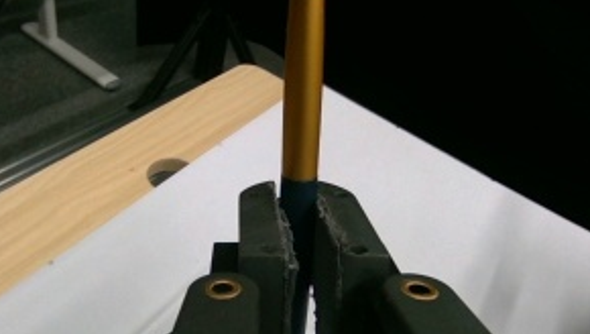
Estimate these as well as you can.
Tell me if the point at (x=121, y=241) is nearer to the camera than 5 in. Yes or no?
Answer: no
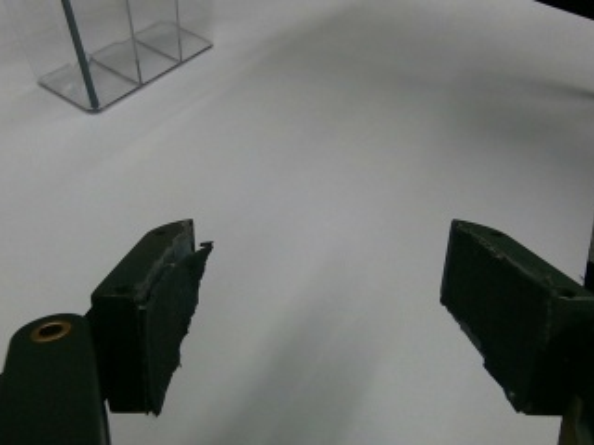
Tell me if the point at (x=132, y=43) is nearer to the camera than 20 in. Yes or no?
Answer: yes
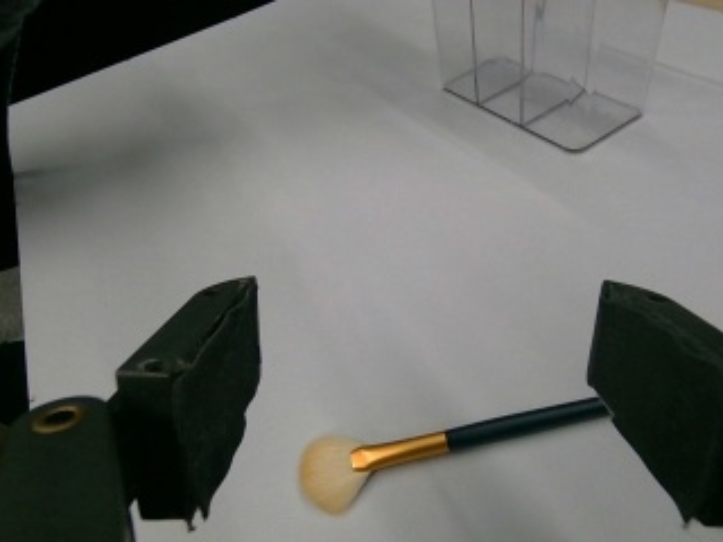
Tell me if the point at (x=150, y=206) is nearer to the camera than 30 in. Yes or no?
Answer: yes
